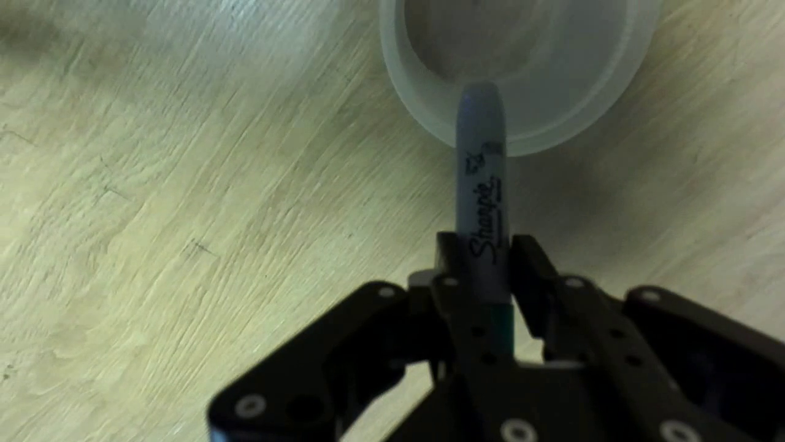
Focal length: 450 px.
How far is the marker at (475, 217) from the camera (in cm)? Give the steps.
Real size ≈ 1.9 cm
Edges: (456, 218), (506, 216)
Apparent size = √((506 - 456)² + (218 - 216)²) = 50 px
Depth = focal length · real size / apparent size = 450 · 1.9 / 50 = 17.1 cm
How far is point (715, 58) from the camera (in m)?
0.274
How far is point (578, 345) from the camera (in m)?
0.102
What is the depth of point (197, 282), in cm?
32.1
